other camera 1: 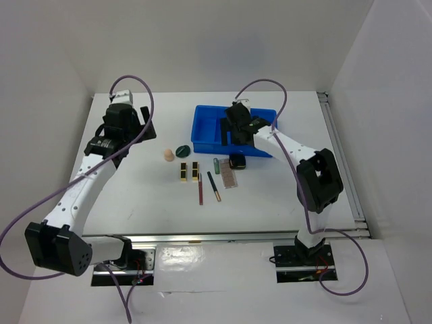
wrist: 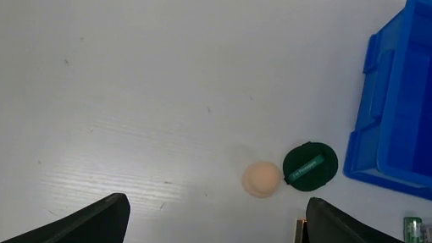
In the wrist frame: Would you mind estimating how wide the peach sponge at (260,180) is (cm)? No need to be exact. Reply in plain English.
I'd say 4 centimetres.
